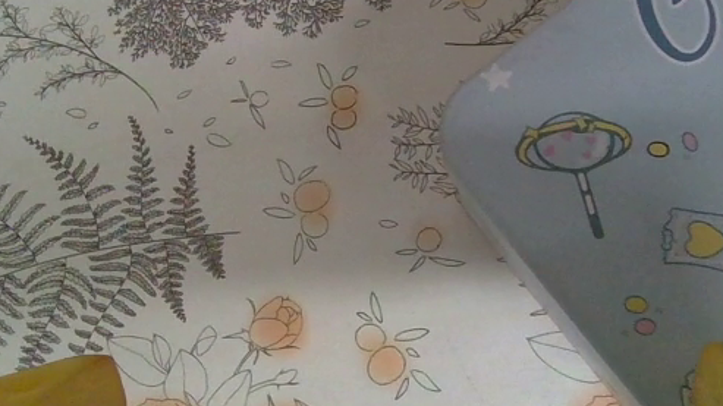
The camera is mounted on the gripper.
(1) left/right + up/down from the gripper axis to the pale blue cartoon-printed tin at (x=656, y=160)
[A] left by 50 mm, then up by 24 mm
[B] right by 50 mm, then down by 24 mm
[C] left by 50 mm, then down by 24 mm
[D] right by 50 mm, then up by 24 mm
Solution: D
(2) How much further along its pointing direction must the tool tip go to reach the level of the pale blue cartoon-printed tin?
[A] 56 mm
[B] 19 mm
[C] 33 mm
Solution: C
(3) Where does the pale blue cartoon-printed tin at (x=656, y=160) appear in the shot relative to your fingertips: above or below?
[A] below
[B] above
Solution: B
